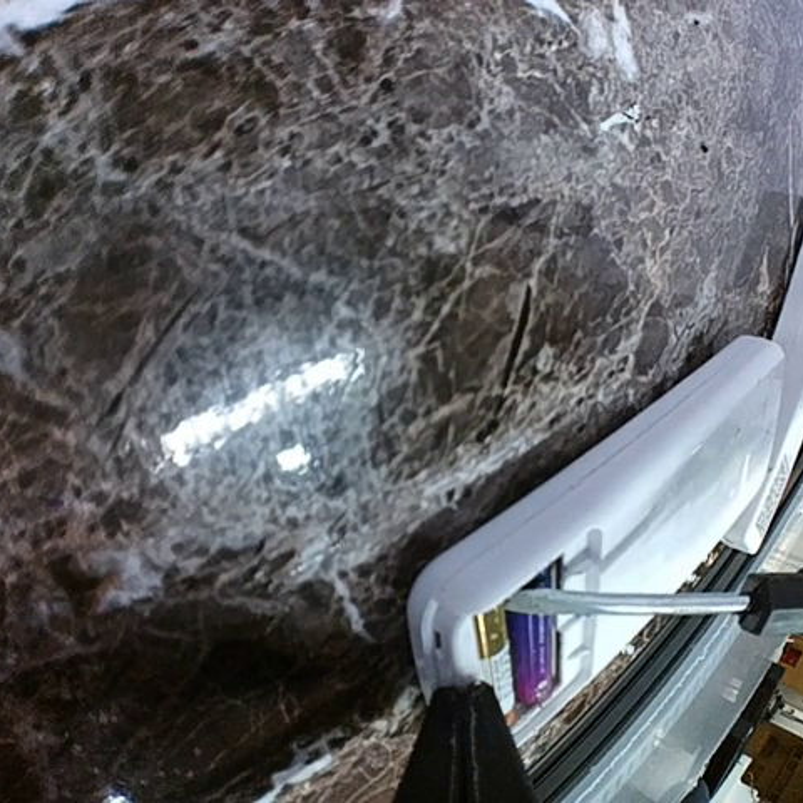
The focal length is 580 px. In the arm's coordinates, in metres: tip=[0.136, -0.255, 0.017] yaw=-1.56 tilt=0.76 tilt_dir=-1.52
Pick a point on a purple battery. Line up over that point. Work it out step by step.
Purple battery: pixel (534, 639)
Spot straight below the gripper: (419, 671)
Offset right in the picture: about 0.016 m
Offset up in the picture: about 0.007 m
Picture right, in the arm's axes = (cos(yaw), sin(yaw)) = (cos(-1.56), sin(-1.56)) = (0.011, -1.000)
Picture up, in the arm's axes = (-sin(yaw), cos(yaw)) = (1.000, 0.011)
Move = offset right * picture right + offset up * picture up = 0.016 * (0.011, -1.000) + 0.007 * (1.000, 0.011) = (0.007, -0.016) m
New position = tip + move = (0.136, -0.255) + (0.007, -0.016) = (0.143, -0.271) m
Distance to move = sqrt(0.007^2 + (-0.016)^2) = 0.017 m
Lined up before moving (within 0.02 m)? 0.017 < 0.02, so yes
